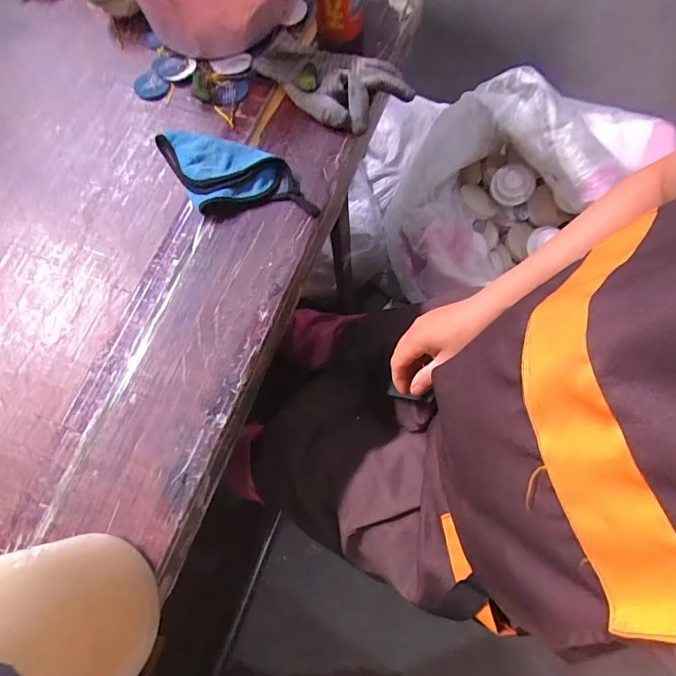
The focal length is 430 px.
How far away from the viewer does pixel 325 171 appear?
20.68 inches

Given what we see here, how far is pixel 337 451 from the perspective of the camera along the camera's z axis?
61.0 cm

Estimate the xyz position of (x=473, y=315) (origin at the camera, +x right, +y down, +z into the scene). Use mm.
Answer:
(134, -22, 421)

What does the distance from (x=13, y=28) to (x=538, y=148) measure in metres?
0.822

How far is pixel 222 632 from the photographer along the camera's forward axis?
907mm

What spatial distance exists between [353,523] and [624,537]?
358mm

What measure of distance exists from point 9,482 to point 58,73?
562mm

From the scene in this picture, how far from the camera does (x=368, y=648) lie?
3.044 ft

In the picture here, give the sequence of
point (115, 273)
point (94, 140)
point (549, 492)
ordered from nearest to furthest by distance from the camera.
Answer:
point (549, 492)
point (115, 273)
point (94, 140)

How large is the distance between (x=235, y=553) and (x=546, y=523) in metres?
0.890

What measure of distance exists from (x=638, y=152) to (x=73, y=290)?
3.151 feet

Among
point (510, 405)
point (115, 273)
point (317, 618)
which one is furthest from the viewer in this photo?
point (317, 618)

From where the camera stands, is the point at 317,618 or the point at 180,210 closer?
the point at 180,210

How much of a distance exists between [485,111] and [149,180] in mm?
544

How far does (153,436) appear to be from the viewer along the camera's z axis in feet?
1.447

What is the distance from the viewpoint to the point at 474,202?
2.740 feet

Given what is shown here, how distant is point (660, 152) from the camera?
27.97 inches

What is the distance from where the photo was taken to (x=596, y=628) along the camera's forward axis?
216 mm

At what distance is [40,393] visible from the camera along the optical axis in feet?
1.518

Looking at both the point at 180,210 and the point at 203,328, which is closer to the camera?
the point at 203,328

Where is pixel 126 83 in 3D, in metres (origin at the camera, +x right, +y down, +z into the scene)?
(-0.288, -0.345, 0.579)

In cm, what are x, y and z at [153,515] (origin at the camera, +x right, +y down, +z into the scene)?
(-18.1, 17.3, 41.8)

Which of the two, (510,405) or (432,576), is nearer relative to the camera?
(510,405)
